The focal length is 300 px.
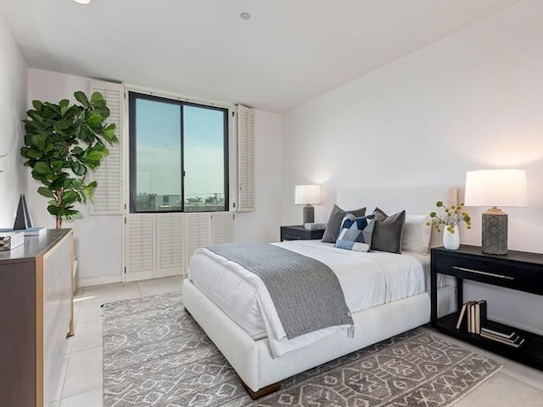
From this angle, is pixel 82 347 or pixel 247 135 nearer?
pixel 82 347

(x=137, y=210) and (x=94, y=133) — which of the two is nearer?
(x=94, y=133)

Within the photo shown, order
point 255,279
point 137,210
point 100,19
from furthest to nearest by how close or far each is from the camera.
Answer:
point 137,210 → point 100,19 → point 255,279

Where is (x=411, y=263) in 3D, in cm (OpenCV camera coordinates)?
(120, 51, 248)

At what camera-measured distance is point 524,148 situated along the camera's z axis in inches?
92.0

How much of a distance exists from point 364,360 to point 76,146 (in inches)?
158

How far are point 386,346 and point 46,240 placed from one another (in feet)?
7.91

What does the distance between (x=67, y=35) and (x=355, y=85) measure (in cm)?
324

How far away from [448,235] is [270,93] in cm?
321

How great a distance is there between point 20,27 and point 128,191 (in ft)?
6.73

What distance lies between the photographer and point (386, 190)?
3.37 meters

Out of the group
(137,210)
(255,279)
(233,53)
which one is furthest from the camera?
(137,210)

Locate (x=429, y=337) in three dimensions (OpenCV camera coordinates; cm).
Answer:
(128, 109, 235)

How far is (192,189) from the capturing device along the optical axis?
486cm

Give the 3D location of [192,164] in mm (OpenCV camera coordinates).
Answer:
(-1248, -628, 4884)

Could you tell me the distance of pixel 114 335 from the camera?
257 centimetres

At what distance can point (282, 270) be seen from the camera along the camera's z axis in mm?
1969

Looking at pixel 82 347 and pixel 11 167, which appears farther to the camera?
pixel 11 167

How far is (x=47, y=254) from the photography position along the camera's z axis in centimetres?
150

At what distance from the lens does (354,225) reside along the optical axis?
9.69 feet

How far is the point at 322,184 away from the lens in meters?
4.57

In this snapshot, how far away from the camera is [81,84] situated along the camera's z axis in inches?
158

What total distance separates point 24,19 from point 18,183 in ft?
5.14
